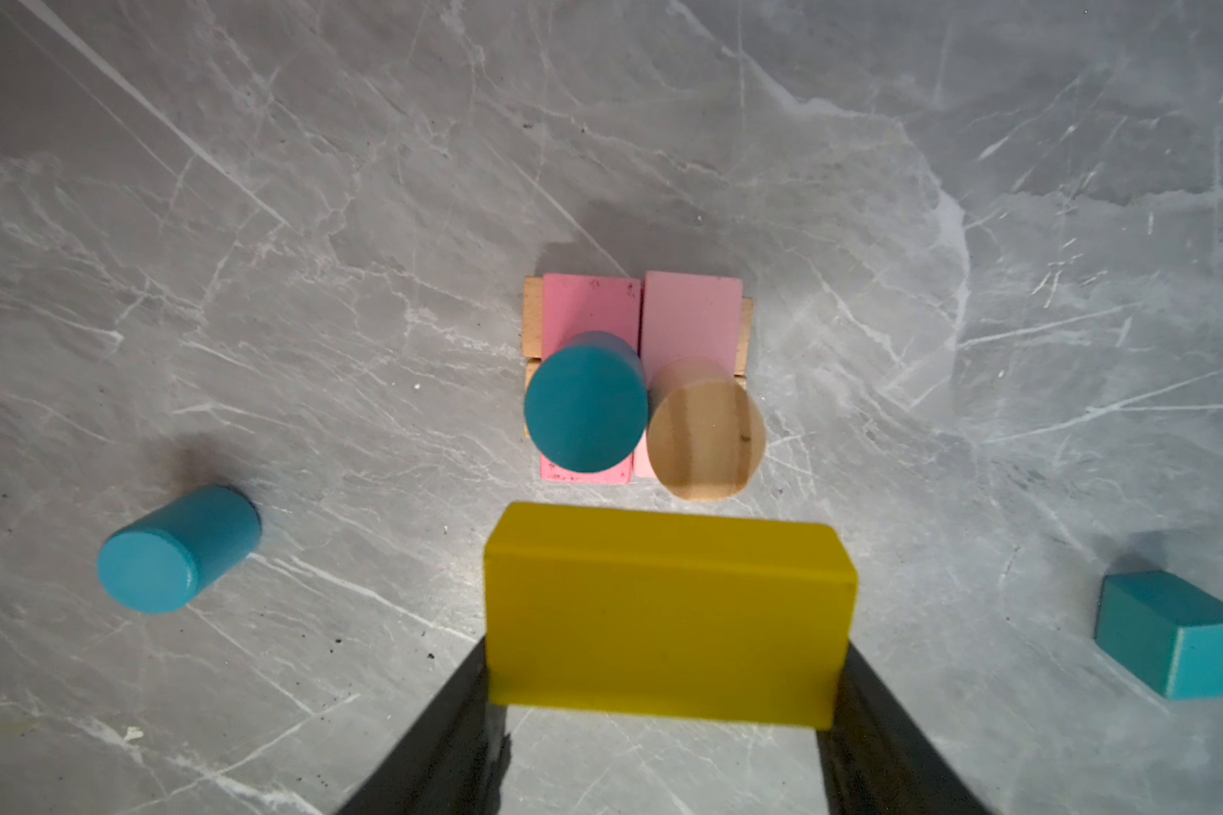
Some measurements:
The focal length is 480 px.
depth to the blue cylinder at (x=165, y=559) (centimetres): 14.9
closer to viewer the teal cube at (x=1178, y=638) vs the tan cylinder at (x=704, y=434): tan cylinder
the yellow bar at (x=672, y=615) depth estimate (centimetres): 7.7
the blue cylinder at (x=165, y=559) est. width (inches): 1.1
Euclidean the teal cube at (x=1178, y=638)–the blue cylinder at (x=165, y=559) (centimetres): 34.9
